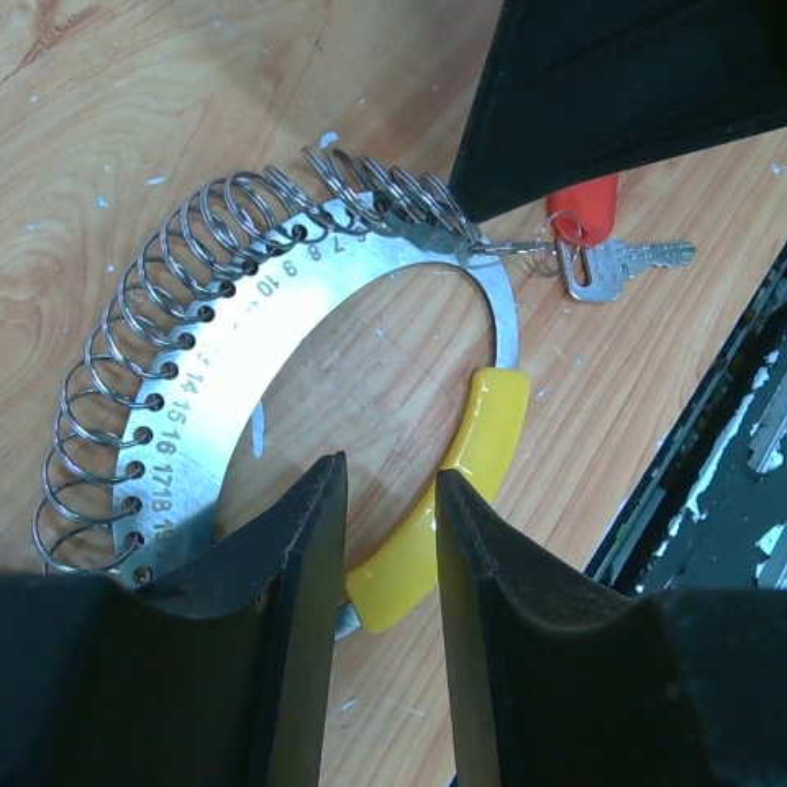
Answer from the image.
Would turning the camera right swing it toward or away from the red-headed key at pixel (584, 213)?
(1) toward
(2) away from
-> (1)
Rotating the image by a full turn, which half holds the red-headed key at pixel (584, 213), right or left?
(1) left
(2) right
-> (2)
